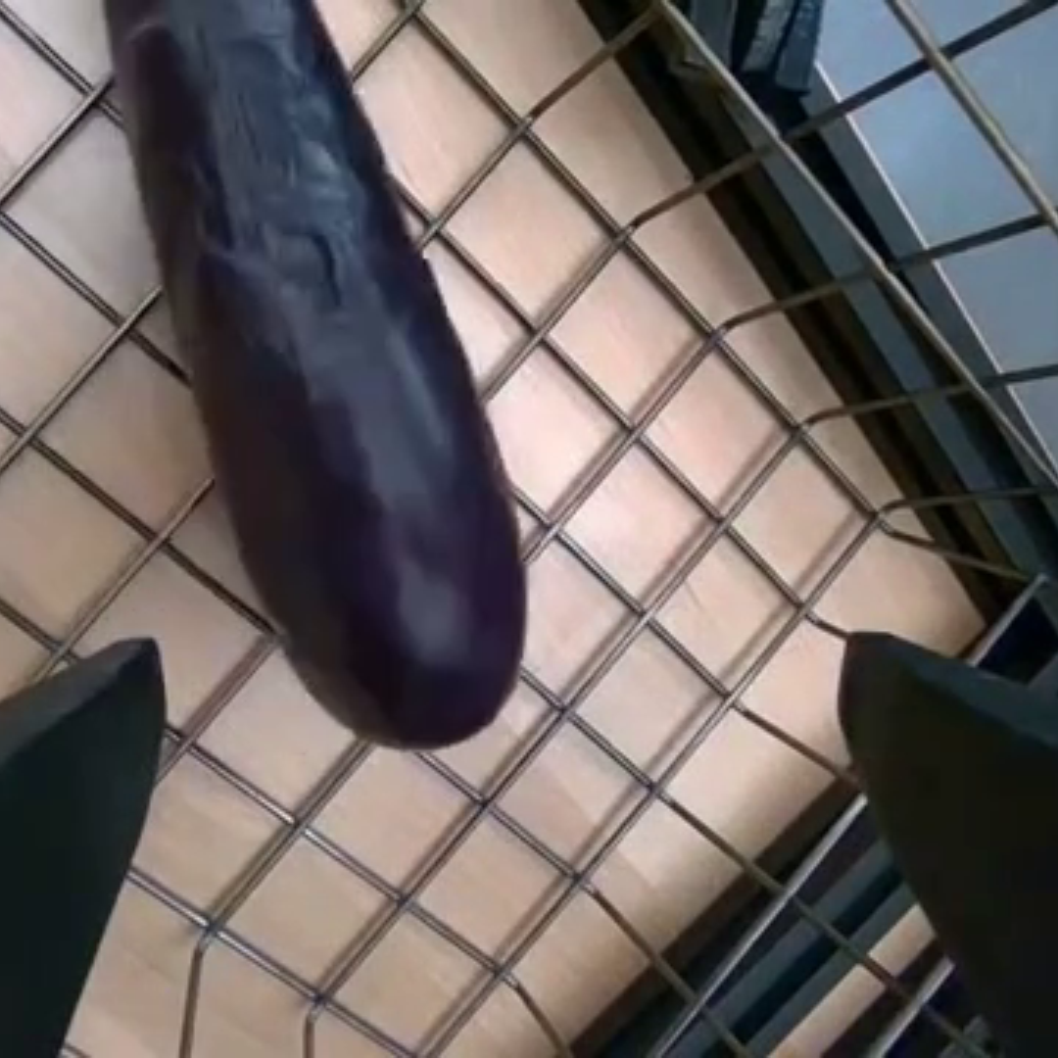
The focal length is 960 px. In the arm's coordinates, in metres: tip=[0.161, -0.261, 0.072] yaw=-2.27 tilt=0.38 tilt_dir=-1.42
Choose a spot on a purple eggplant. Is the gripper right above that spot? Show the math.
Purple eggplant: at (327, 351)
Spot straight below the gripper: (402, 636)
Gap right in the picture ≈ -0.012 m
Gap up in the picture ≈ 0.042 m
Picture right, in the arm's axes = (cos(yaw), sin(yaw)) = (cos(-2.27), sin(-2.27)) = (-0.644, -0.765)
Picture up, in the arm's axes = (-sin(yaw), cos(yaw)) = (0.765, -0.644)
Move = gap right × picture right + gap up × picture up = -0.012 × (-0.644, -0.765) + 0.042 × (0.765, -0.644) = (0.040, -0.018) m
Goal = tip + move = (0.161, -0.261) + (0.040, -0.018) = (0.201, -0.279) m
Distance to move = √(0.040² + (-0.018)²) = 0.044 m
Lined up (within 0.02 m)? 0.044 ≥ 0.02, so no
